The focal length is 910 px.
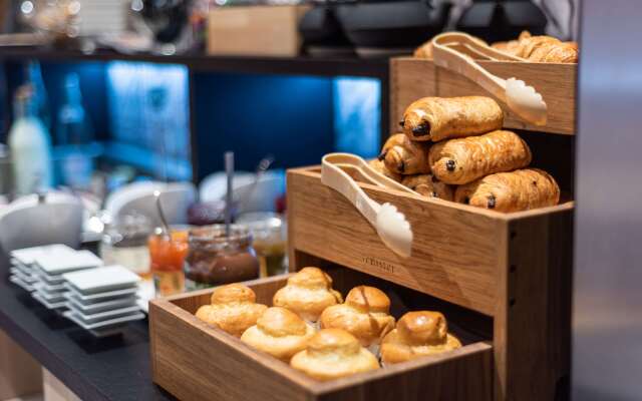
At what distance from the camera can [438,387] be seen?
92 cm

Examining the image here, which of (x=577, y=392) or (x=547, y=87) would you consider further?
(x=547, y=87)

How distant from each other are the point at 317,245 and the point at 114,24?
286 cm

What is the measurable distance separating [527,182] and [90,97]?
338 cm

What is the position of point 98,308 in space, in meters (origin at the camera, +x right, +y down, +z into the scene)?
(-0.36, 0.17, 1.45)

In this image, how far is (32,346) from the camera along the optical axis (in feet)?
4.77

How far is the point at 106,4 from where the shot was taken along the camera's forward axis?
12.6ft

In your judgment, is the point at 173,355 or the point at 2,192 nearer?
the point at 173,355

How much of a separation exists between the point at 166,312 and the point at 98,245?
3.48 ft

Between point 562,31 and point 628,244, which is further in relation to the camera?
point 562,31

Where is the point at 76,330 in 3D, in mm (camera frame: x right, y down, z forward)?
(-398, 212, 1476)

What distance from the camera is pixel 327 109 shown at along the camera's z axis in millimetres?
2736

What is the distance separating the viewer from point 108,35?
3.68 metres

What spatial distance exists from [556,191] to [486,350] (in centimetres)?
22

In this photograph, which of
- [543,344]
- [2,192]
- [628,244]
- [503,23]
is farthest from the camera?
[2,192]

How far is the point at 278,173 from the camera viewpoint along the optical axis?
2633 mm

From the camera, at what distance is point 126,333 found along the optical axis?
1449mm

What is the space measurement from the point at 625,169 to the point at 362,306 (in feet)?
1.23

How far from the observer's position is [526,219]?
3.09 ft

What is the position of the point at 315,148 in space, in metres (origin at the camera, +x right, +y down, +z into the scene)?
(-0.02, -0.16, 2.73)

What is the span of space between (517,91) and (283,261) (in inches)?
30.5

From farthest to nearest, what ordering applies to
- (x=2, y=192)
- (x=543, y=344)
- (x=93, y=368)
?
(x=2, y=192)
(x=93, y=368)
(x=543, y=344)

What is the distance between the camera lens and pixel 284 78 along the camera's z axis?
2717 millimetres
